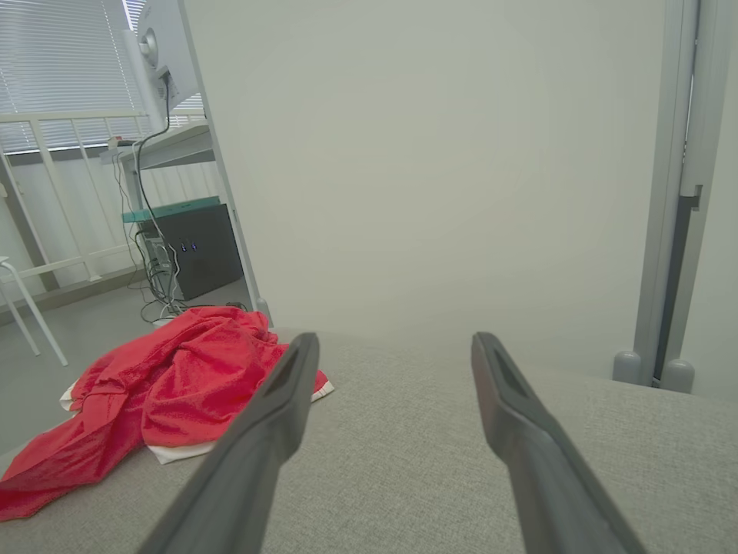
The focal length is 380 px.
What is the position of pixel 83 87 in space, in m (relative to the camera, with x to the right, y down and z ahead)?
(-1.819, -1.205, 2.541)

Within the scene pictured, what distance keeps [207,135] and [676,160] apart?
121.8 cm

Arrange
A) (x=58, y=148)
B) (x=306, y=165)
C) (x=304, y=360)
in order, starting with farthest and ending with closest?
1. (x=58, y=148)
2. (x=306, y=165)
3. (x=304, y=360)

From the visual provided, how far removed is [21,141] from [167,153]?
1.56 metres

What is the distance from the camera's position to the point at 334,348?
0.48 metres

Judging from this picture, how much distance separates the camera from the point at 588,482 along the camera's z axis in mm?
59

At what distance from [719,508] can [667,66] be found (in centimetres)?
50.8

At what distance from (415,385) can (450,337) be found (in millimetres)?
443

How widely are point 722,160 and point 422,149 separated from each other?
1.414 feet

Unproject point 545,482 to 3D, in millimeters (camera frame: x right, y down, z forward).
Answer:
(30, 35, 61)

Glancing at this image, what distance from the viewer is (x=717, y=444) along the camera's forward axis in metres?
0.24

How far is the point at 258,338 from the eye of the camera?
0.44m

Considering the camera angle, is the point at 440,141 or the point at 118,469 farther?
the point at 440,141

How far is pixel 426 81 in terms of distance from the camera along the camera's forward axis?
65.7cm

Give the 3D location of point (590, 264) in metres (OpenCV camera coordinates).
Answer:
(0.349, -0.020, 0.582)

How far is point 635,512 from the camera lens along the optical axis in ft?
0.64

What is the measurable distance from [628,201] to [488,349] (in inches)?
22.26

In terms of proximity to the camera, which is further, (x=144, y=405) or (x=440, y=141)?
(x=440, y=141)

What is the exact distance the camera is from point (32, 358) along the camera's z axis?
5.713 feet

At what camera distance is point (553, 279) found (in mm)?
624

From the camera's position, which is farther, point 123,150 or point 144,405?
point 123,150

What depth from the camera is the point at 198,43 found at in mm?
957

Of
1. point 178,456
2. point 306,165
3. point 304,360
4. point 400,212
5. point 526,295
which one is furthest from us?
point 306,165
